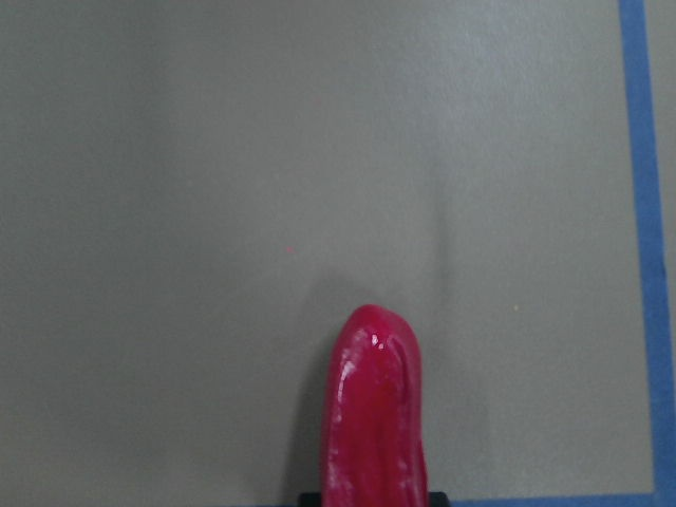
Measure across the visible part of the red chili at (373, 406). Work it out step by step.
Physical size ~ 2.9 cm
Endpoints: (324, 406), (420, 406)
Size in pixels = 420 - 324 = 96 px
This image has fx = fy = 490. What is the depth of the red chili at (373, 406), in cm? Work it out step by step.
Depth = focal length * physical size / size in pixels = 490 * 2.9 / 96 = 14.8 cm
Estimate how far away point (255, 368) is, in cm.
16.7
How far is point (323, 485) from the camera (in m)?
0.14
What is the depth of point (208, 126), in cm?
17.2
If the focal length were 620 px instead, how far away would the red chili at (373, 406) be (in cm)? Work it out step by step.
Depth = focal length * physical size / size in pixels = 620 * 2.9 / 96 = 18.7 cm
